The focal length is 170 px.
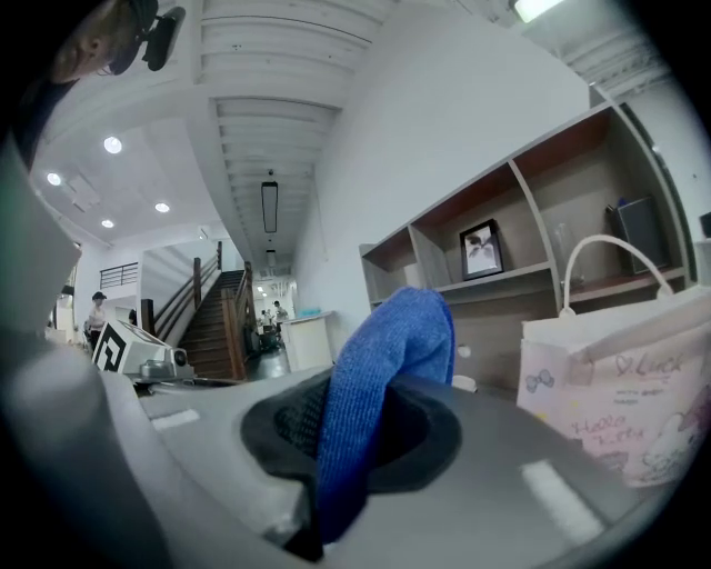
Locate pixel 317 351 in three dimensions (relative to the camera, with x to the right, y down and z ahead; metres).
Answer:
(-0.325, 0.540, 1.282)

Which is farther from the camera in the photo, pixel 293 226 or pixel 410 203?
pixel 293 226

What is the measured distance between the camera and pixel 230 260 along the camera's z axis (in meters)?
4.35

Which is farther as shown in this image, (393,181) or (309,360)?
(309,360)

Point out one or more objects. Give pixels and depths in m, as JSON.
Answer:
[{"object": "blue cloth", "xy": [383, 355], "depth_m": 0.074}]

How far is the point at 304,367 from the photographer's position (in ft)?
4.12

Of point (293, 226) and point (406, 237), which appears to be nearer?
point (406, 237)

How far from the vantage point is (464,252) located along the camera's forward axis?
43.9cm

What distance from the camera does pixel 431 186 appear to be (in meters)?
0.55

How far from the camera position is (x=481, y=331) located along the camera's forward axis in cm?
43.7

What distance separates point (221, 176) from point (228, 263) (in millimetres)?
3746

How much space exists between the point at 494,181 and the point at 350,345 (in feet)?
1.51

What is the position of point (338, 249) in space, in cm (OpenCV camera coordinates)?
(-17.0, -31.5, 145.9)

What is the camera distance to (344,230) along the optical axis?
4.256 feet

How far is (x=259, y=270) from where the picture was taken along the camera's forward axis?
421.3 cm

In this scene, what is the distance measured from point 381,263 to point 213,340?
3.13 m

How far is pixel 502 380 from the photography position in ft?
1.21

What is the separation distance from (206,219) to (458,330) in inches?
190.34
